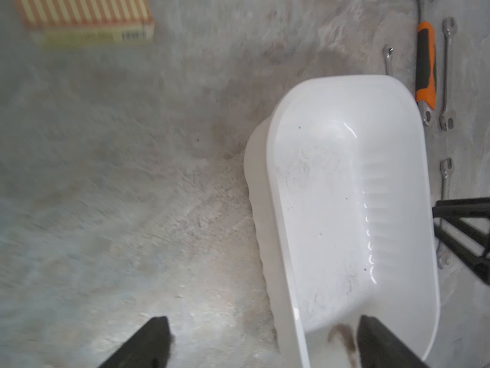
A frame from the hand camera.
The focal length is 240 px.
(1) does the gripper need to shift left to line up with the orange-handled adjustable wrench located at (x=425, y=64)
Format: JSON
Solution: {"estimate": false}
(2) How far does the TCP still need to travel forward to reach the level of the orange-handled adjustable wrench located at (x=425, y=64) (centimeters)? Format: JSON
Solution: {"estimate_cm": 26}
